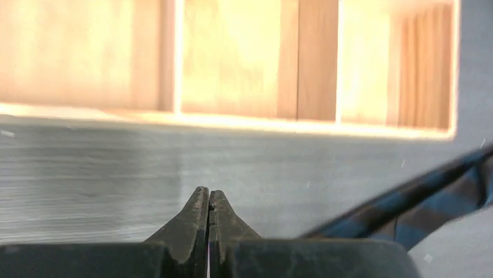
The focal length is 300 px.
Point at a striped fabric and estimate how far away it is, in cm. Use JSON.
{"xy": [463, 186], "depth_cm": 29.1}
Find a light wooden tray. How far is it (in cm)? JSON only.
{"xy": [327, 62], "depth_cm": 21.1}
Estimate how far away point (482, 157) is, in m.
0.316
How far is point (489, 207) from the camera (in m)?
0.323
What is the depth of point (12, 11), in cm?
18.0
